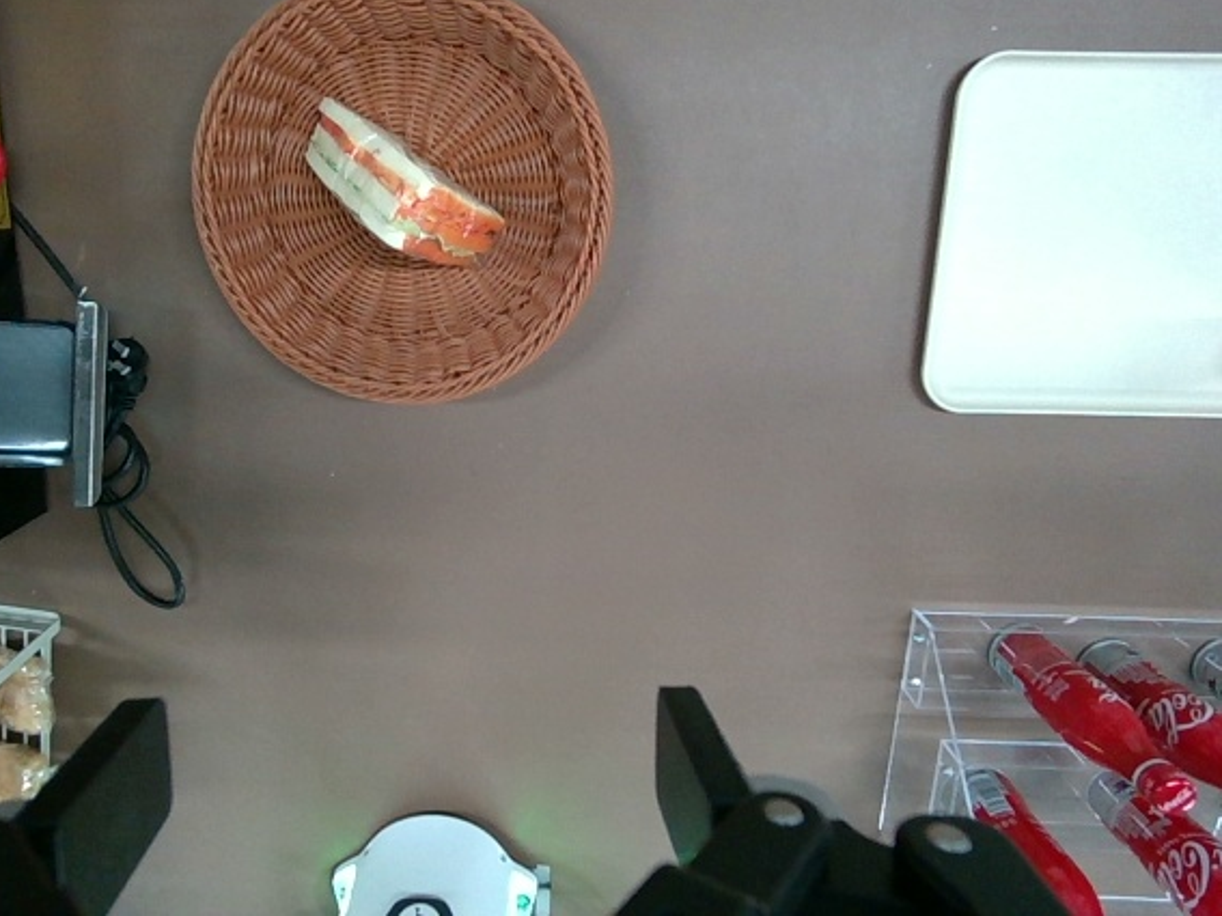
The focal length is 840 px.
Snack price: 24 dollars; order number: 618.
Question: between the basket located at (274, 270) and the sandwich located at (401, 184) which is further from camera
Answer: basket

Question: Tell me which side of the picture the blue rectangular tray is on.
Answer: The rectangular tray is white, not blue, and it is on the right side.

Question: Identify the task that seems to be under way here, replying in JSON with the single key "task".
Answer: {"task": "moving food items between containers on a table"}

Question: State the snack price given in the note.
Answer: 24 dollars

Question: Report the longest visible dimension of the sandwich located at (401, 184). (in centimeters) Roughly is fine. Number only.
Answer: 14

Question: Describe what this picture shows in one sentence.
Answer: A robot's black gripper is over a grey-brown surface with a sandwich in a round wicker basket, a white tray, a clear rack of red bottles, and a metal appliance with a coiled black cord.

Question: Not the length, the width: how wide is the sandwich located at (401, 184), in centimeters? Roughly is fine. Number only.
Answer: 5

